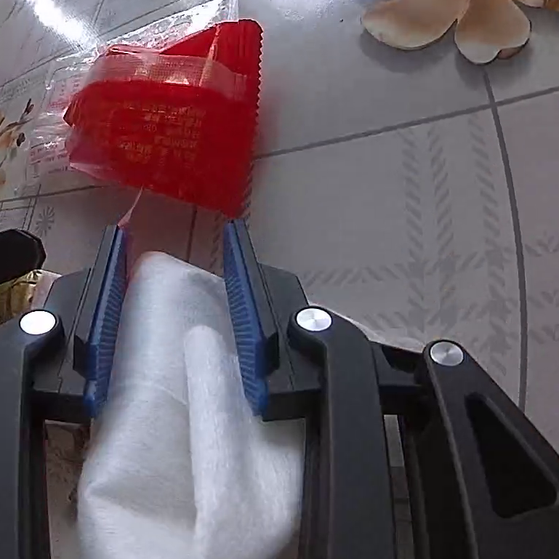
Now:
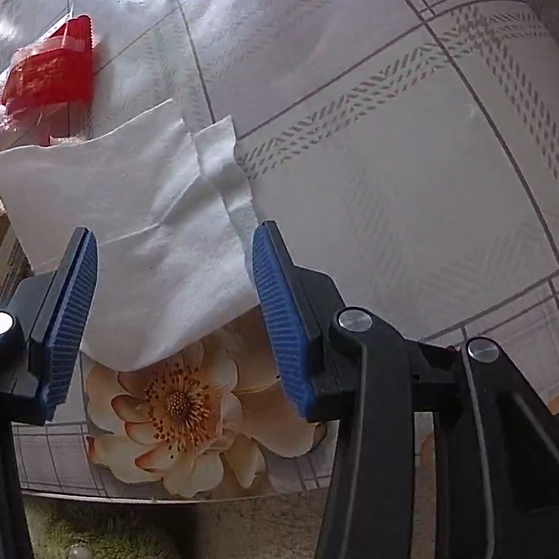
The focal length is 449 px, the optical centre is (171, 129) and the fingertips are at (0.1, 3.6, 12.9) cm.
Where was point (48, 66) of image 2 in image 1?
[172, 115]
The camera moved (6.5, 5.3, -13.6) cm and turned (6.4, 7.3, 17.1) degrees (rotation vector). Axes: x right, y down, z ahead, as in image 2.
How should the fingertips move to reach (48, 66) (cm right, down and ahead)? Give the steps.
In image 1: (172, 115)
Lens distortion: small
With the camera's turn undone = (172, 115) rotated by (-6.4, -7.3, -17.1) degrees = (118, 174)
Shift in y = 174 - 66 = 108 px
Pixels from centre = 174 - 129 = 45 px
Depth = (focal length * move down - pixels from centre * move ahead) / shift = (449 * 5.3 - 45 * (-13.6)) / 108 = (2379.7 - (-612)) / 108 = 2991.7 / 108 = 27.7 cm
Right of the camera ≈ -7.9 cm
Down from the camera ≈ -4.0 cm
From the fingertips = (right, down, depth) - fingertips = (-7.9, -4.0, 27.7) - (0.1, 3.6, 12.9) = (-8.0, -7.6, 14.8) cm
Between the fingers? no
